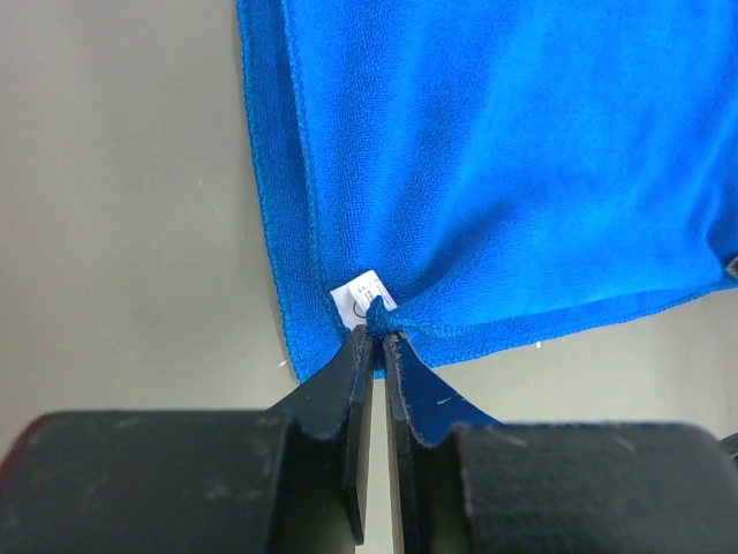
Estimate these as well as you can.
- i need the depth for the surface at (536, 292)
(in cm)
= 21.3
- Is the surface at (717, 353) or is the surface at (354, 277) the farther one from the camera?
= surface at (717, 353)
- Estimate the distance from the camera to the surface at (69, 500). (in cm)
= 3.1
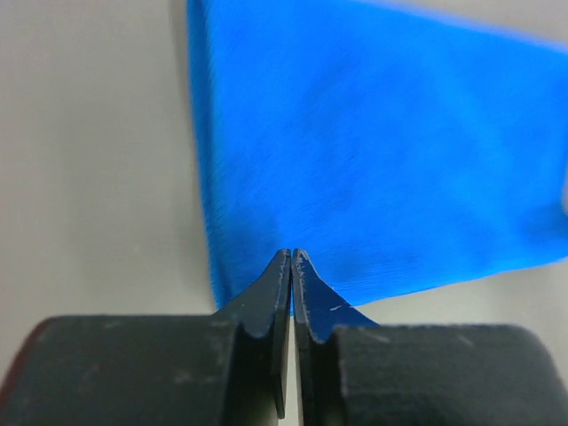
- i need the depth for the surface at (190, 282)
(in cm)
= 17.5
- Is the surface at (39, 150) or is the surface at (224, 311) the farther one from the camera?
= surface at (39, 150)
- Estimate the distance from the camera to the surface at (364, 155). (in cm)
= 20.4
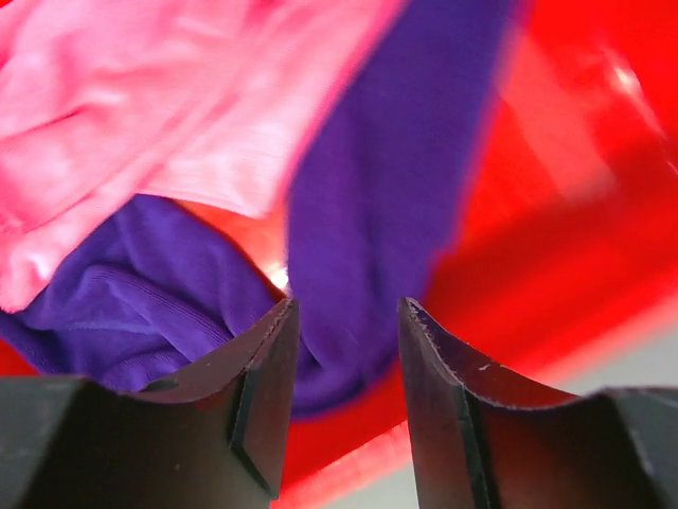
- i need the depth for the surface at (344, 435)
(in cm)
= 20.7
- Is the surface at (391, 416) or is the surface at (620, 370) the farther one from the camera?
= surface at (620, 370)
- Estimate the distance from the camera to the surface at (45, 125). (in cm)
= 22.4
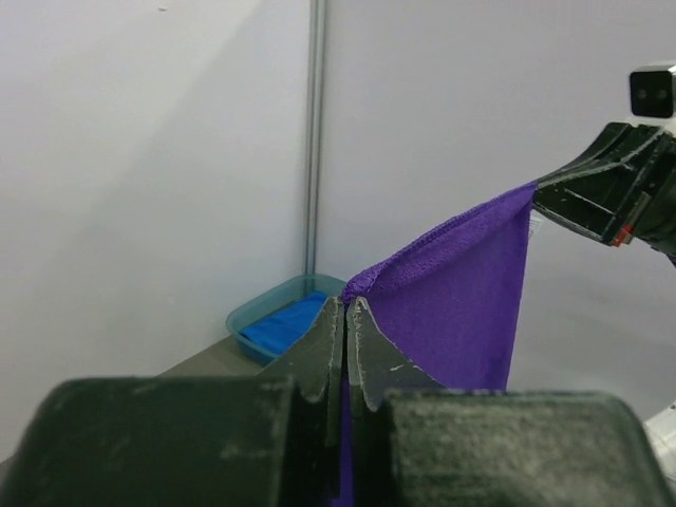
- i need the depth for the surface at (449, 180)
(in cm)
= 89.9
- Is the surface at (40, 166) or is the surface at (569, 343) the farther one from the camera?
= surface at (569, 343)
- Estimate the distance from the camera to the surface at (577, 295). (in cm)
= 80.8
